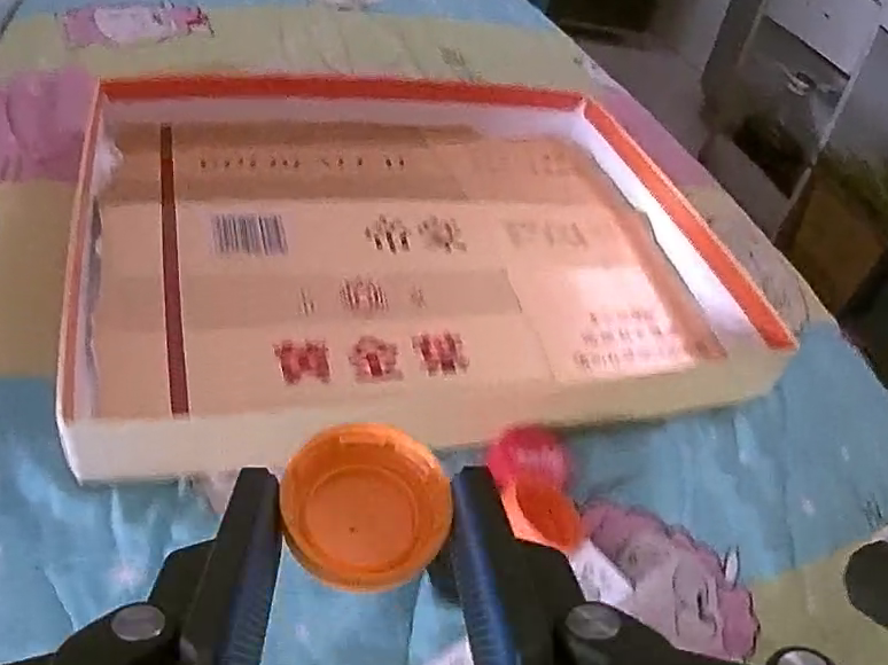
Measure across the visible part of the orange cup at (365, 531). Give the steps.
Actual span ~ 3.0 cm
Endpoints: (365, 424), (365, 592)
Span in pixels = 592 - 424 = 168 px
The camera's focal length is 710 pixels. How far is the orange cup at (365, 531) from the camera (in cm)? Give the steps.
Depth = focal length * actual span / span in pixels = 710 * 3.0 / 168 = 12.7 cm
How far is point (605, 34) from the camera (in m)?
2.27
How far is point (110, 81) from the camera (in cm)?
34.7
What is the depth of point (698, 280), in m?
0.34
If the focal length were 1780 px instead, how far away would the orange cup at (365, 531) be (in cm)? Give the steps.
Depth = focal length * actual span / span in pixels = 1780 * 3.0 / 168 = 31.8 cm
